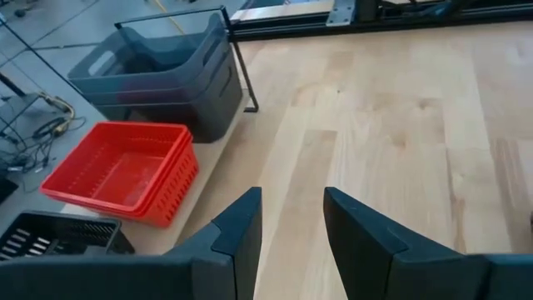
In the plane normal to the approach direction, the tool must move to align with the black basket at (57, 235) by 28.0 cm left and 16.0 cm down.
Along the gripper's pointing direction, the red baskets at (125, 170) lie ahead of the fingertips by 26.4 cm.
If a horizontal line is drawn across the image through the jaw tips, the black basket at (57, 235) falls below it.
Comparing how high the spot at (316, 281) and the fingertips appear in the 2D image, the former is lower.
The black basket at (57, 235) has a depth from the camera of 34.0 cm.
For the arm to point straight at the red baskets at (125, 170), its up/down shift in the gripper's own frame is 10.3 cm down.
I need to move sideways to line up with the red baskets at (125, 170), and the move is 22.2 cm left.
